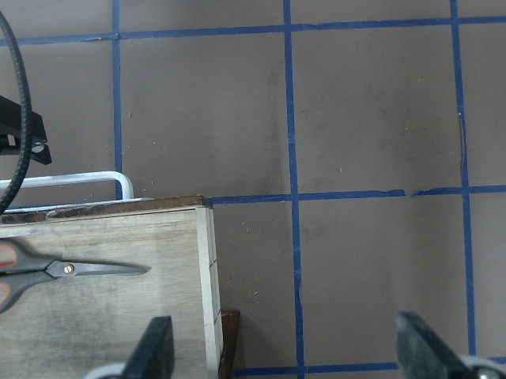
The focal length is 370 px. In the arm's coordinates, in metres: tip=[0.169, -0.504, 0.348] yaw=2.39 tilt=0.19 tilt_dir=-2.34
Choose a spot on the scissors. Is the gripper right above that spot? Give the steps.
Scissors: at (24, 270)
Where the gripper would land: (265, 254)
Error right in the image ≈ -0.226 m
Error up in the image ≈ 0.003 m
Image right, in the arm's axes = (cos(yaw), sin(yaw)) = (cos(2.39), sin(2.39)) = (-0.731, 0.683)
Image up, in the arm's axes = (-sin(yaw), cos(yaw)) = (-0.683, -0.731)
Move = error right * image right + error up * image up = -0.226 * (-0.731, 0.683) + 0.003 * (-0.683, -0.731) = (0.163, -0.157) m
New position = tip + move = (0.169, -0.504) + (0.163, -0.157) = (0.332, -0.661) m
Distance to move = sqrt(0.163^2 + (-0.157)^2) = 0.226 m
Lined up (within 0.02 m)? 0.226 >= 0.02, so no
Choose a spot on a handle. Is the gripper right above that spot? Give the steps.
Handle: at (14, 283)
Where the gripper would land: (265, 254)
Error right in the image ≈ -0.232 m
Error up in the image ≈ -0.008 m
Image right, in the arm's axes = (cos(yaw), sin(yaw)) = (cos(2.39), sin(2.39)) = (-0.731, 0.683)
Image up, in the arm's axes = (-sin(yaw), cos(yaw)) = (-0.683, -0.731)
Move = error right * image right + error up * image up = -0.232 * (-0.731, 0.683) + (-0.008) * (-0.683, -0.731) = (0.175, -0.153) m
New position = tip + move = (0.169, -0.504) + (0.175, -0.153) = (0.344, -0.657) m
Distance to move = sqrt(0.175^2 + (-0.153)^2) = 0.232 m
Lined up (within 0.02 m)? 0.232 >= 0.02, so no
